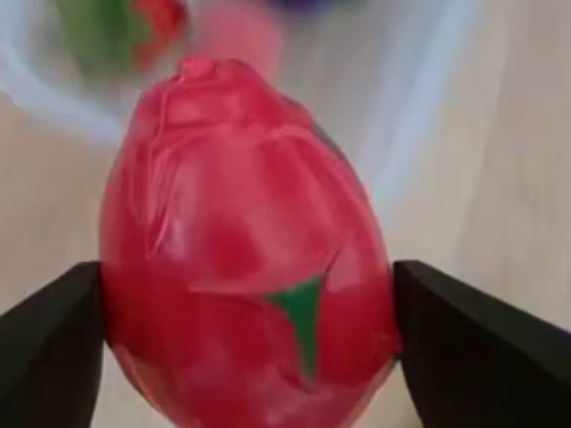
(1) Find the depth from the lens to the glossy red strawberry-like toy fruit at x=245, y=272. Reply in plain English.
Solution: The glossy red strawberry-like toy fruit at x=245, y=272 is at a depth of 3.3 inches.
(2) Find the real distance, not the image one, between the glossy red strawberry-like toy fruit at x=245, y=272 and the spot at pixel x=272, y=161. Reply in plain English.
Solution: The Euclidean distance from the glossy red strawberry-like toy fruit at x=245, y=272 to the spot at pixel x=272, y=161 measures 0.6 inches.
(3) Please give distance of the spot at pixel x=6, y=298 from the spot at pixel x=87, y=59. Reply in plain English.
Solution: The spot at pixel x=6, y=298 and the spot at pixel x=87, y=59 are 3.1 inches apart.
